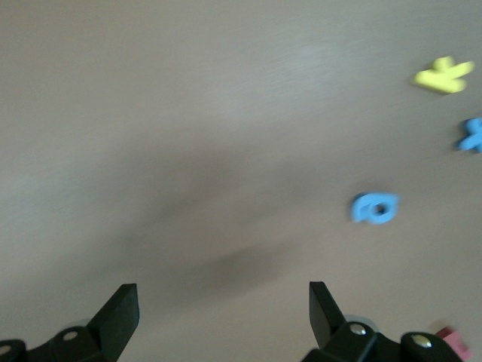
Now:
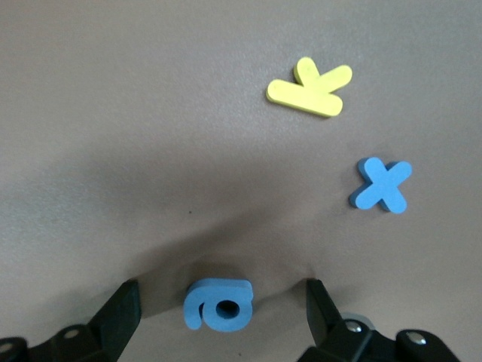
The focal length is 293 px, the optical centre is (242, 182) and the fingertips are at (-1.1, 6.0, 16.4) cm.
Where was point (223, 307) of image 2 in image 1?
[376, 208]
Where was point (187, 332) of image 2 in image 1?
[352, 224]
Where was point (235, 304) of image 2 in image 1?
[384, 206]
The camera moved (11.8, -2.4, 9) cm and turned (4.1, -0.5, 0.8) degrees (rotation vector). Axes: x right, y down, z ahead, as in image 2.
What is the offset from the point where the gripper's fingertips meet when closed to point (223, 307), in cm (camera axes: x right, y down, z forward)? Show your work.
Same point in image 1: (376, 208)
Lens distortion: small
Corrected for the turn = (376, 208) rotated by (-4.1, 0.5, -0.8) degrees = (381, 228)
Parallax in x = 381 − 223 = 158 px
Pixels from centre = 381 − 242 = 139 px
Depth = (focal length × move right − pixels from centre × move ahead) ÷ parallax = (293 × 11.8 − 139 × 9) ÷ 158 = (3457.4 − 1251) ÷ 158 = 2206.4 ÷ 158 = 14.0 cm
Right of the camera = (x − centre x) × depth ÷ focal length = (223 − 242) × 14.0 ÷ 293 = -0.9 cm
Down from the camera = (y − centre y) × depth ÷ focal length = (307 − 182) × 14.0 ÷ 293 = 6.0 cm
From the fingertips = (right, down, depth) − fingertips = (-0.9, 6.0, 14.0) − (-1.1, 6.0, 16.4) = (0.2, 0.0, -2.4) cm
Between the fingers? yes
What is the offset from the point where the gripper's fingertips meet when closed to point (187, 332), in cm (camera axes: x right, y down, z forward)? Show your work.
Same point in image 1: (352, 224)
Lens distortion: small
Corrected for the turn = (352, 224) rotated by (-4.1, 0.5, -0.8) degrees = (357, 244)
Parallax in x = 357 − 187 = 170 px
Pixels from centre = 357 − 242 = 115 px
Depth = (focal length × move right − pixels from centre × move ahead) ÷ parallax = (293 × 11.8 − 115 × 9) ÷ 170 = (3457.4 − 1035) ÷ 170 = 2422.4 ÷ 170 = 14.2 cm
Right of the camera = (x − centre x) × depth ÷ focal length = (187 − 242) × 14.2 ÷ 293 = -2.7 cm
Down from the camera = (y − centre y) × depth ÷ focal length = (332 − 182) × 14.2 ÷ 293 = 7.3 cm
From the fingertips = (right, down, depth) − fingertips = (-2.7, 7.3, 14.2) − (-1.1, 6.0, 16.4) = (-1.6, 1.3, -2.2) cm
Between the fingers? maybe
